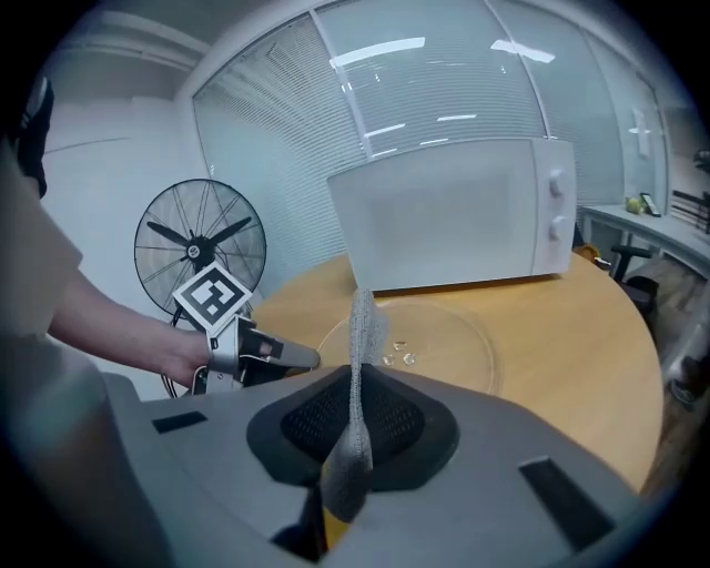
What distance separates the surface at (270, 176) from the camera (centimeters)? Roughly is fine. 84
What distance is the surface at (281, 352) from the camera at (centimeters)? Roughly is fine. 19
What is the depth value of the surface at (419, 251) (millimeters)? 285
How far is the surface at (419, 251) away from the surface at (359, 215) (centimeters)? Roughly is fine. 12
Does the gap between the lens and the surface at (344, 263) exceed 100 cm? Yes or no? no
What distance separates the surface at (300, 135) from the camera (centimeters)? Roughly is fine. 71
